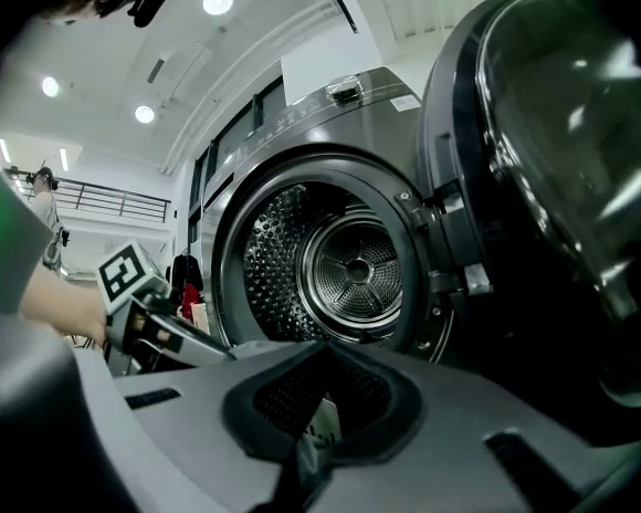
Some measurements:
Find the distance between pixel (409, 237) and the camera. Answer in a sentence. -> The camera is separated from pixel (409, 237) by 184 mm.
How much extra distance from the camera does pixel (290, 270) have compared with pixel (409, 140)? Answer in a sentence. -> With pixel (409, 140) set to zero depth, pixel (290, 270) sits at 579 mm.
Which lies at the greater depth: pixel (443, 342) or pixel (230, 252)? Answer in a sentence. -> Of pixel (443, 342) and pixel (230, 252), the one with the larger depth is pixel (230, 252).
